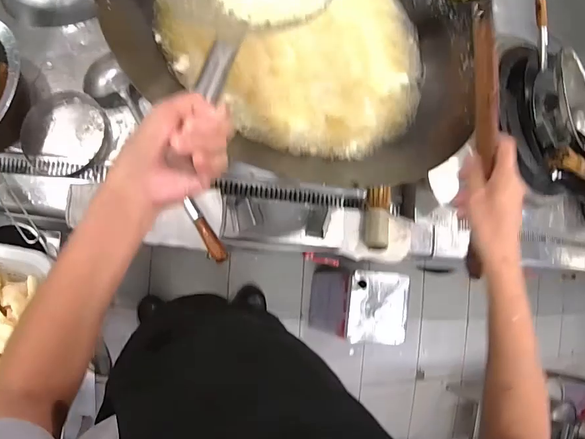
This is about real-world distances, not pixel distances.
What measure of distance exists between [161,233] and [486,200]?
54.4cm

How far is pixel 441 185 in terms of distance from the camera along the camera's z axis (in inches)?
33.10

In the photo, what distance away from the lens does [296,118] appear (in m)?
0.645

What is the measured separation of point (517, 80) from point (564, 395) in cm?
185.4

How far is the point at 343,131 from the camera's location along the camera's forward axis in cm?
66.5

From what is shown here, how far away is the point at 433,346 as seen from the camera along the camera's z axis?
72.14 inches

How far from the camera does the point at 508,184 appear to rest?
1.253 feet

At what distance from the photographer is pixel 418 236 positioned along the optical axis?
92.1cm

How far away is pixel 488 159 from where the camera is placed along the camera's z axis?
413mm

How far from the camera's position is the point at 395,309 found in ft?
4.513

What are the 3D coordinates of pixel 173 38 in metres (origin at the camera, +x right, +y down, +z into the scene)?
(-0.196, -0.306, 0.615)

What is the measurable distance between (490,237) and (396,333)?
107.8cm

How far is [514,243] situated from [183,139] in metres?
0.336

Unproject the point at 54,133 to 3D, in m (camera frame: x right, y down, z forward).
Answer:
(-0.500, -0.187, 0.741)

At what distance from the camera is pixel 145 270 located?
1445mm

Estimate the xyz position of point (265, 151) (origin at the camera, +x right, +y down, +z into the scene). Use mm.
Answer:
(-42, -105, 627)
